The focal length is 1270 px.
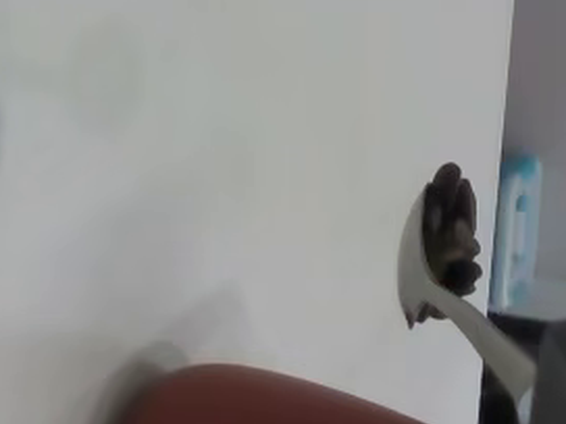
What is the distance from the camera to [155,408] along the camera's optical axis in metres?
0.346

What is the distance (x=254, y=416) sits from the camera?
0.340 meters

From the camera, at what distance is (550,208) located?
160.2 centimetres

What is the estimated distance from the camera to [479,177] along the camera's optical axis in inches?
30.72

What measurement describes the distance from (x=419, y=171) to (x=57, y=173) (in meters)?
0.356

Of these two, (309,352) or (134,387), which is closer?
(134,387)

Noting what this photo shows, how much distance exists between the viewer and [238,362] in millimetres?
440

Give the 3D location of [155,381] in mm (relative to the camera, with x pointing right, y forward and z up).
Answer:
(-37, 374, -49)

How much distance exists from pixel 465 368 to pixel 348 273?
0.293 meters

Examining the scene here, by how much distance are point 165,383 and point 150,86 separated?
8.3 centimetres

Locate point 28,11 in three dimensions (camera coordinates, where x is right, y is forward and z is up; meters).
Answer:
(-0.057, 0.282, 0.045)

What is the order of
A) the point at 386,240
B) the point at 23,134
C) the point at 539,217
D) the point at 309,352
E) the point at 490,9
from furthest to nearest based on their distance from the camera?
the point at 539,217, the point at 490,9, the point at 386,240, the point at 309,352, the point at 23,134

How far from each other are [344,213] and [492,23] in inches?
10.43

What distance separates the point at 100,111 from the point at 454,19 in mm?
377

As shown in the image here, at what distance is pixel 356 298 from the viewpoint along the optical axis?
567 mm

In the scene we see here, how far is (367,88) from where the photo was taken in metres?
0.538

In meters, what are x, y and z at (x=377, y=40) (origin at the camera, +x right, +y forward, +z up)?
(0.040, 0.540, 0.073)

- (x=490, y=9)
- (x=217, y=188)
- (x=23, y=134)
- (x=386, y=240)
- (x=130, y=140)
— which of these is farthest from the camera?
(x=490, y=9)

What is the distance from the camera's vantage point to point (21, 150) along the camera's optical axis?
0.290m

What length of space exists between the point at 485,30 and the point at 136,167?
1.434ft

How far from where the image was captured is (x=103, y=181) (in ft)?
1.075

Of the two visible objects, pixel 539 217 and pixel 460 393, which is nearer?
pixel 460 393
